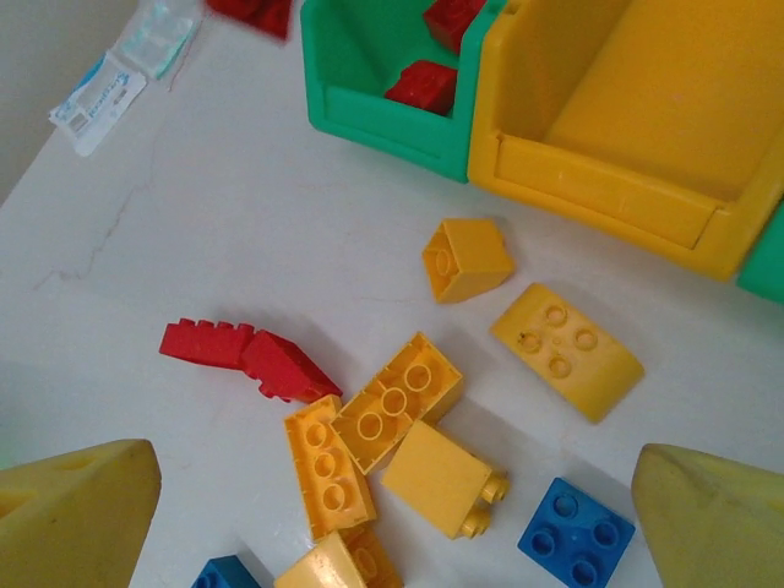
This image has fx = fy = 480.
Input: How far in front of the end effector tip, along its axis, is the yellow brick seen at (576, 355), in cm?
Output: 10.0cm.
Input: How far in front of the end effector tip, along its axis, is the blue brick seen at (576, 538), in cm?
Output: 5.0cm.
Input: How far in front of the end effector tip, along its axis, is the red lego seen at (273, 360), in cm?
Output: 13.8cm.
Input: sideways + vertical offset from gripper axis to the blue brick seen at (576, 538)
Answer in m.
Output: 0.068m to the right, 0.089m down.
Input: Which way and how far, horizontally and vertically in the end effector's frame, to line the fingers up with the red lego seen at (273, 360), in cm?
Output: 6.3cm to the left, 7.1cm down.
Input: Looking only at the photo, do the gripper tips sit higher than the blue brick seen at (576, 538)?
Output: Yes.
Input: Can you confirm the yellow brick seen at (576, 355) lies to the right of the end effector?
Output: Yes.
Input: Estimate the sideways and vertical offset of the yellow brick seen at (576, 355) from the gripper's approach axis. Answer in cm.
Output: 7.6cm to the right, 4.1cm down.
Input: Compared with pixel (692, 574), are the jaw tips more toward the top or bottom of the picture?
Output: Top.
